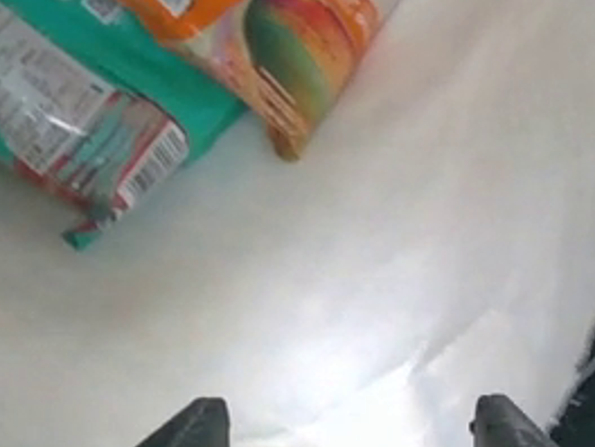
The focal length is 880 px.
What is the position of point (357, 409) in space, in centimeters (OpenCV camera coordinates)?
(2.1, 6.3, 29.5)

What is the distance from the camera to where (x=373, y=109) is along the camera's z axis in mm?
375

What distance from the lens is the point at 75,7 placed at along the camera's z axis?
0.335 metres

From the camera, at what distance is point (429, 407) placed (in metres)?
0.286

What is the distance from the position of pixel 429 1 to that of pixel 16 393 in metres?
0.244

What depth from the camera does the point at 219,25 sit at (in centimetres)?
34.6

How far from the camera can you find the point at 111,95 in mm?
336

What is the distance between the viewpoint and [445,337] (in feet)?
0.962

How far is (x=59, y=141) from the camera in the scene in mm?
321

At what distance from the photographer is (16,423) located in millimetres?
249

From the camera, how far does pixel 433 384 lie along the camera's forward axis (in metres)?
0.288

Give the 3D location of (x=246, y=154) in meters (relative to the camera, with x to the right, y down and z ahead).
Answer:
(-0.020, -0.029, 0.380)

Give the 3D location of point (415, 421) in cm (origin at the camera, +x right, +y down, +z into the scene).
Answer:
(3.9, 6.5, 28.6)
